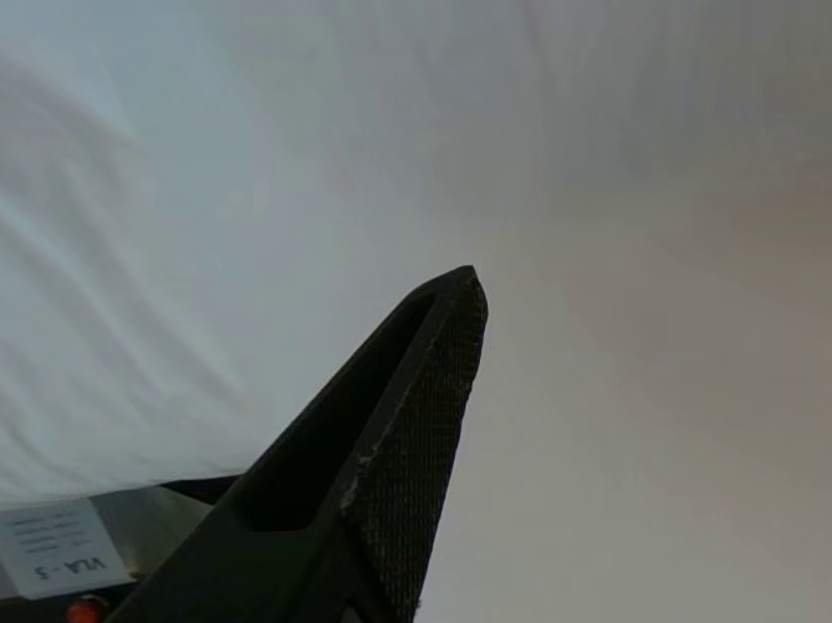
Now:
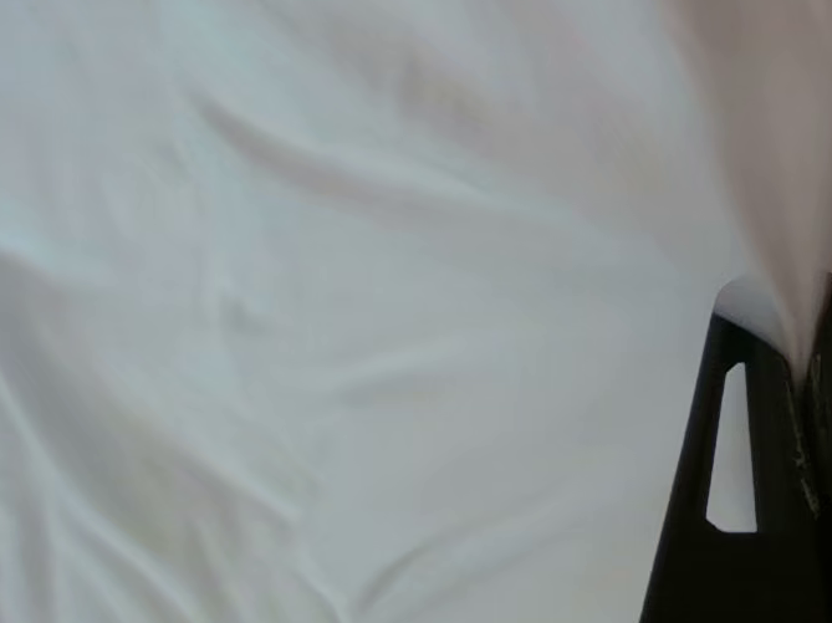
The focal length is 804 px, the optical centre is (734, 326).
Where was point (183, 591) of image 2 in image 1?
[53, 250]
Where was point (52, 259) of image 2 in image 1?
out of view
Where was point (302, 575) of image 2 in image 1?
[198, 241]
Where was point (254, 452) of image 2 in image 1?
[120, 88]
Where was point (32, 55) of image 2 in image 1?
out of view
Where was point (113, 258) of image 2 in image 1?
out of view
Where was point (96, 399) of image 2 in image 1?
out of view
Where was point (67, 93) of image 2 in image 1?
out of view
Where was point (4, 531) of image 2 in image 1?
out of view
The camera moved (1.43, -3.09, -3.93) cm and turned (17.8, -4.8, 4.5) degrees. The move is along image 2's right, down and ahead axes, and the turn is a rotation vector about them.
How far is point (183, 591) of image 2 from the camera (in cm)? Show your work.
Same point in image 1: (53, 250)
Lens distortion: too large to triangulate
Depth ≈ 35.7 cm
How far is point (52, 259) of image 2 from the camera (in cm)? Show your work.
Same point in image 1: out of view, so can't triangulate
Depth ≈ 35.2 cm
